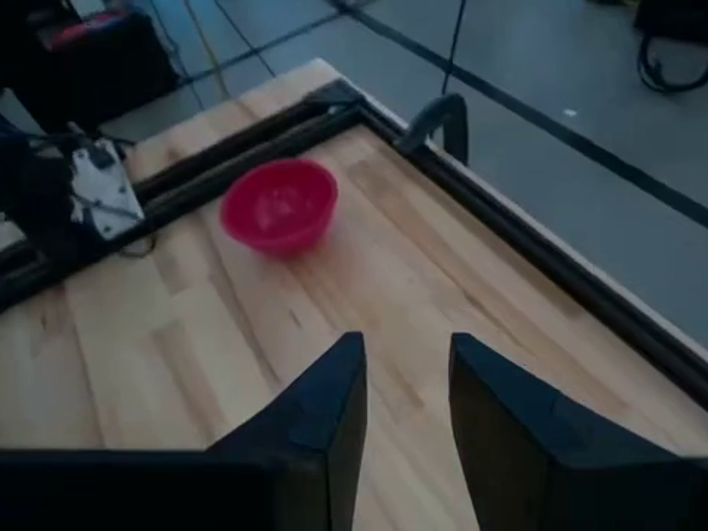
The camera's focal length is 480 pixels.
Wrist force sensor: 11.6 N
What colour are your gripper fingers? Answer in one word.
Black
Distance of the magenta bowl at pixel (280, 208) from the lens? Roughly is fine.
Roughly 0.50 metres.
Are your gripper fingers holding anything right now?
No, nothing.
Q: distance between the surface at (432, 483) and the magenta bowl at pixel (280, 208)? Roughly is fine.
They're about 0.30 metres apart.
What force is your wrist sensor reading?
My wrist force sensor is reading 11.6 N.
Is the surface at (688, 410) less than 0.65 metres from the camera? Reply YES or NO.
YES
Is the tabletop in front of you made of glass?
No, the tabletop has a wooden surface rather than glass.
